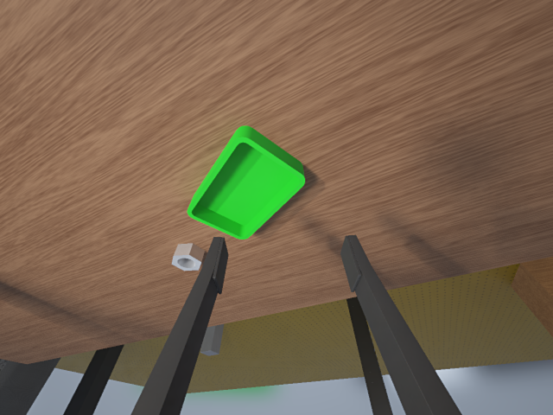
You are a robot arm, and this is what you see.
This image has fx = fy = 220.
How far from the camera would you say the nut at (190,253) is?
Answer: 25.7 cm.
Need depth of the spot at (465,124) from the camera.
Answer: 16.8 cm.
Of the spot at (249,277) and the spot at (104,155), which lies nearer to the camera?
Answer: The spot at (104,155).
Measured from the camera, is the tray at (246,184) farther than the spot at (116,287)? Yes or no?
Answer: No.
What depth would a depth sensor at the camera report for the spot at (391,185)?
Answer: 20.8 cm.
